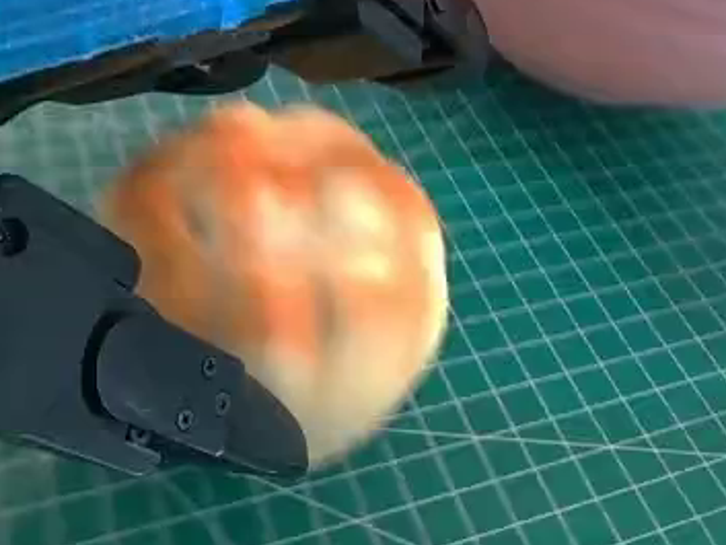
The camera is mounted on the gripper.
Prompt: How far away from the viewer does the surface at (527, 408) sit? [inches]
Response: 7.4 inches

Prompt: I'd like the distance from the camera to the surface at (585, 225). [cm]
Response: 23.1 centimetres

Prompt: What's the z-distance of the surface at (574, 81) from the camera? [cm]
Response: 22.6 centimetres

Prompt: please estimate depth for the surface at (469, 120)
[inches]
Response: 9.9 inches

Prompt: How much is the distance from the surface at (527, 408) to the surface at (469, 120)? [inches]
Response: 3.9 inches

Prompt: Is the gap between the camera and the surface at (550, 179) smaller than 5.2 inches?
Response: No

